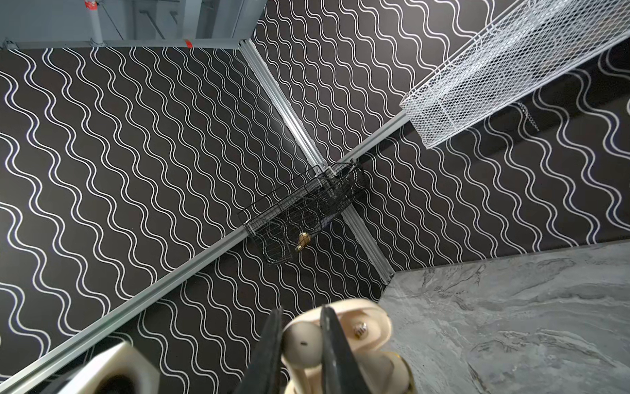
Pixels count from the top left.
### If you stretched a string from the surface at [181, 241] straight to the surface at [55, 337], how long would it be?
about 0.228 metres

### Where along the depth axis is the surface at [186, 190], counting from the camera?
about 0.541 metres

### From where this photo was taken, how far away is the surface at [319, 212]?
about 0.765 metres

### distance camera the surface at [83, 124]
about 0.455 metres

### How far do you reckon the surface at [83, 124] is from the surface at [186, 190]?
about 0.238 metres

